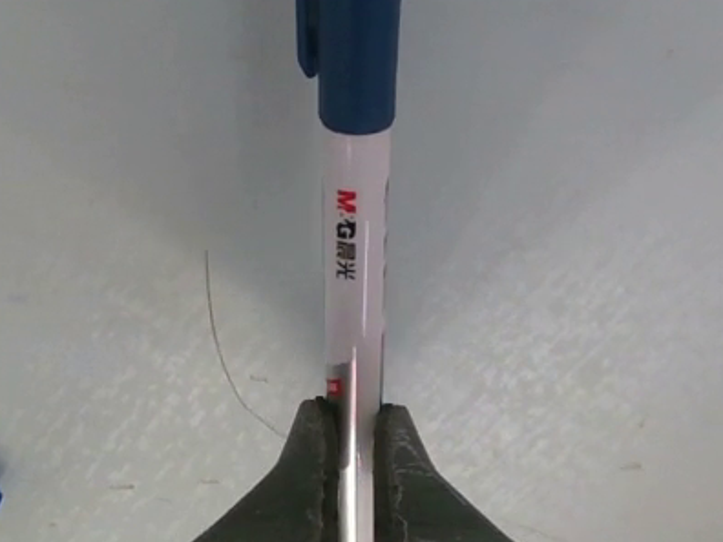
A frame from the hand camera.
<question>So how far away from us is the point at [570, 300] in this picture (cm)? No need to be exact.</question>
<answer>16</answer>
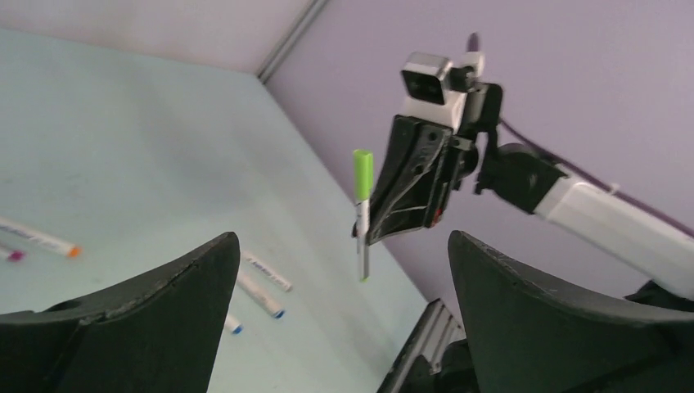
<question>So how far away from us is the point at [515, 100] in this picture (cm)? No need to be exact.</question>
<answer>70</answer>
